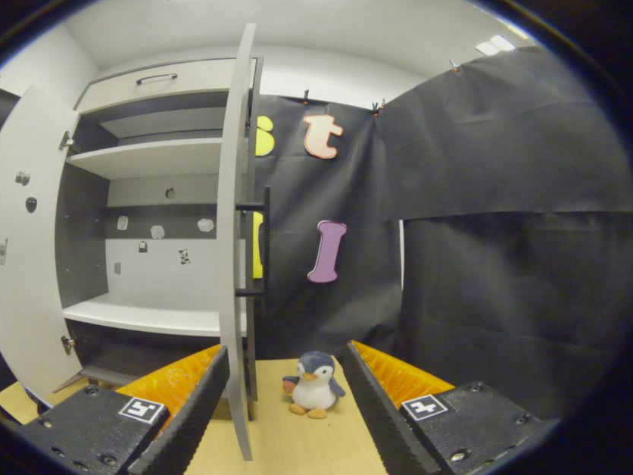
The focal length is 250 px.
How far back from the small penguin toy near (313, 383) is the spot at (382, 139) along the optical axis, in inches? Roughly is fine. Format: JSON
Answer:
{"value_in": 20}
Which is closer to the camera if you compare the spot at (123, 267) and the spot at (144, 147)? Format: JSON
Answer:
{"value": "spot at (144, 147)"}
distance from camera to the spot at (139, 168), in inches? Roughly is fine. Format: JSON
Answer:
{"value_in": 21}
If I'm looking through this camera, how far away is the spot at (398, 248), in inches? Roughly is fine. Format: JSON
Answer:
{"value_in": 46}
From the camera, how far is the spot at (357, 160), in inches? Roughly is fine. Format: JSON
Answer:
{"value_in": 45}
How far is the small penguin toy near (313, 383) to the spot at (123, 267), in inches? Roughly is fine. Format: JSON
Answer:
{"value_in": 31}
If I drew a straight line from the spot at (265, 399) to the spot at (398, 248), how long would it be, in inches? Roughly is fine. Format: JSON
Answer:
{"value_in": 38}
